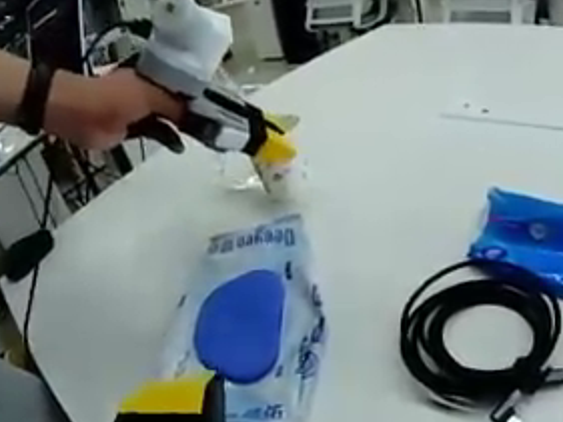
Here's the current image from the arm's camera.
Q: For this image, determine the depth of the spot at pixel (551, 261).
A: About 25.9 centimetres from the camera.
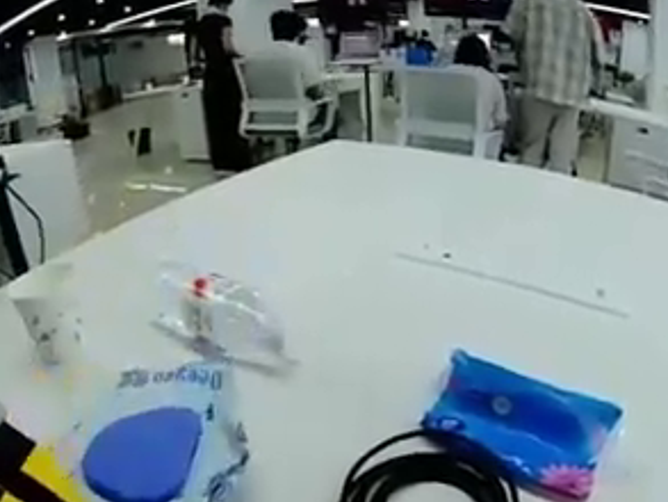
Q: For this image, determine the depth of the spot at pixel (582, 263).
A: About 57.0 centimetres from the camera.
